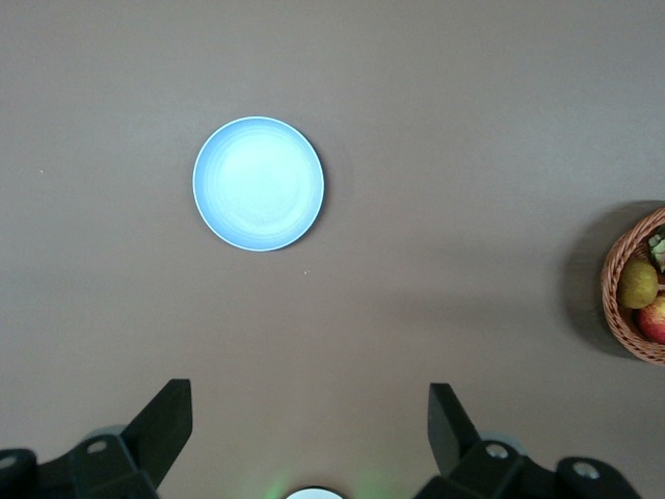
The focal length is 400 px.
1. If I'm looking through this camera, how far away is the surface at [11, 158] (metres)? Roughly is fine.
0.64 m
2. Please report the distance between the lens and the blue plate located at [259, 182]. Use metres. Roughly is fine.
0.62 m
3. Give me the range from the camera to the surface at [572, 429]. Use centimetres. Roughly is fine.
66 cm
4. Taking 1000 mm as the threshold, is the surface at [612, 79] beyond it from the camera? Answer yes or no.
no
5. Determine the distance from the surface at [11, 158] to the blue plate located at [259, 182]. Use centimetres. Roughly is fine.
40 cm
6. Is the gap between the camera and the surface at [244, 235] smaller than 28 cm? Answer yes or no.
no
